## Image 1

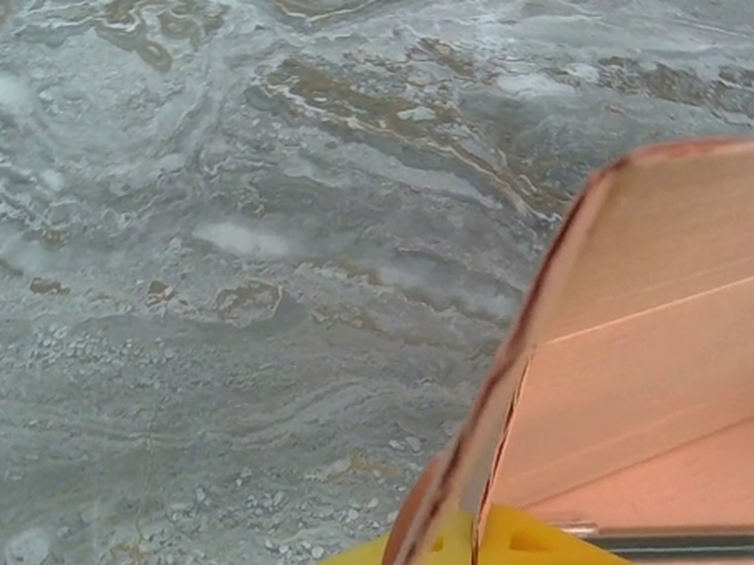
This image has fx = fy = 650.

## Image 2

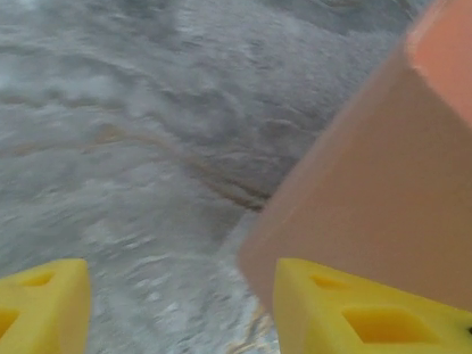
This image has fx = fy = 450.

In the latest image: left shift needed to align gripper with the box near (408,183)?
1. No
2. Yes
1

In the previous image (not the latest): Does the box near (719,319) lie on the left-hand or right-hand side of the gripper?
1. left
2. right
2

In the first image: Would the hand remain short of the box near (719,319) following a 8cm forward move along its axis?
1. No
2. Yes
1

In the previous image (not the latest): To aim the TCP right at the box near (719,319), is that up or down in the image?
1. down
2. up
2

